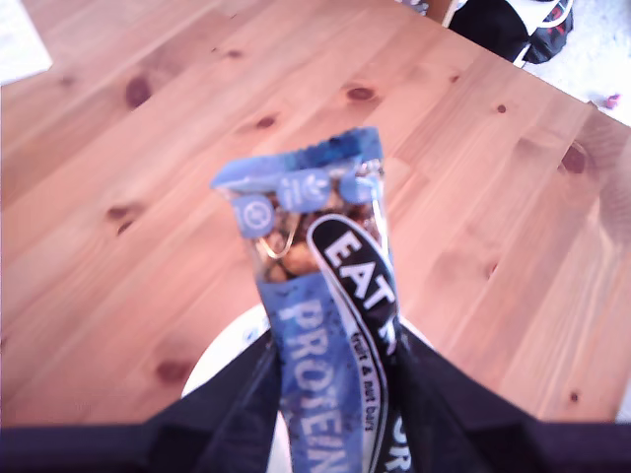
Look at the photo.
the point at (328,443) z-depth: 12.5 centimeters
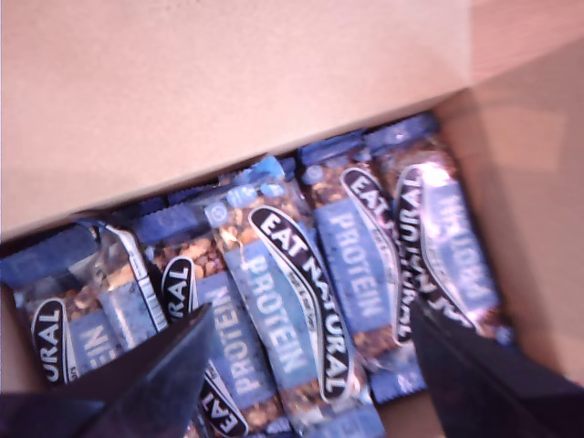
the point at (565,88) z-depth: 15.4 centimeters
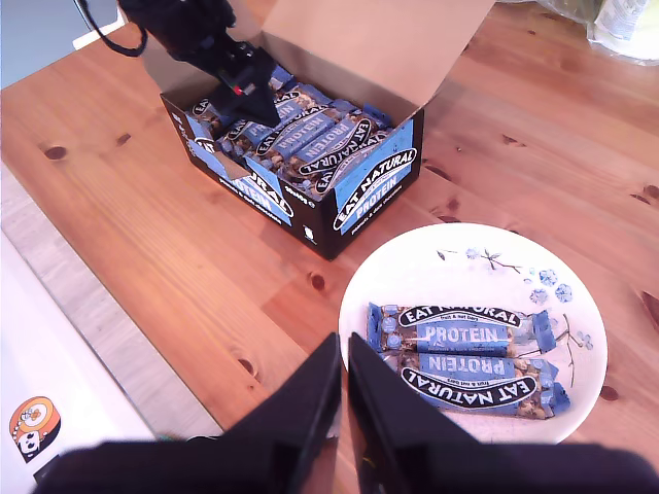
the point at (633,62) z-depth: 56.9 centimeters
